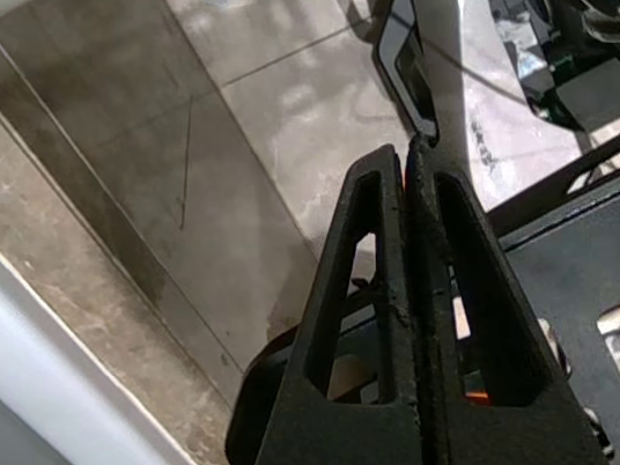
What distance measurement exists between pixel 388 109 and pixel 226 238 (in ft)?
1.46

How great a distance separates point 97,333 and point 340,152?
70.6 centimetres

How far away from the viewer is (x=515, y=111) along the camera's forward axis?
0.93m

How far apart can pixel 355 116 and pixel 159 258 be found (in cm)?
62.7

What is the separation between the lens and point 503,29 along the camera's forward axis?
34.47 inches

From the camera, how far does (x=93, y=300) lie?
56.5 centimetres

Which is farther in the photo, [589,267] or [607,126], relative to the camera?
[607,126]

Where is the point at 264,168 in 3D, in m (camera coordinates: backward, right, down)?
(-1.228, -0.070, -0.106)

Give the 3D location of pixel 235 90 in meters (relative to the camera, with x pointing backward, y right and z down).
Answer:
(-1.148, -0.110, -0.217)

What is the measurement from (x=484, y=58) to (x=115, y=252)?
0.52m

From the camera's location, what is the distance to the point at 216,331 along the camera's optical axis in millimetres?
694

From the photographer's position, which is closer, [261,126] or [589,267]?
[589,267]

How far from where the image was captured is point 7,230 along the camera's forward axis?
52.2cm

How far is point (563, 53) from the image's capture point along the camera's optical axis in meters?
0.95

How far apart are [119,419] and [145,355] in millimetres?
54

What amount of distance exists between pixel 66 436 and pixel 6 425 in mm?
45

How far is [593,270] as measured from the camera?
0.27 meters

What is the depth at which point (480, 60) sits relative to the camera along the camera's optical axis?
0.88 metres

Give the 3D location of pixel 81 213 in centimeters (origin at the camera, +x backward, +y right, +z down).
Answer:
(-53.4, -15.8, -1.4)

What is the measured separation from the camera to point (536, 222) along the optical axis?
0.866 feet

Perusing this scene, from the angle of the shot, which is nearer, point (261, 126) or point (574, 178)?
point (574, 178)
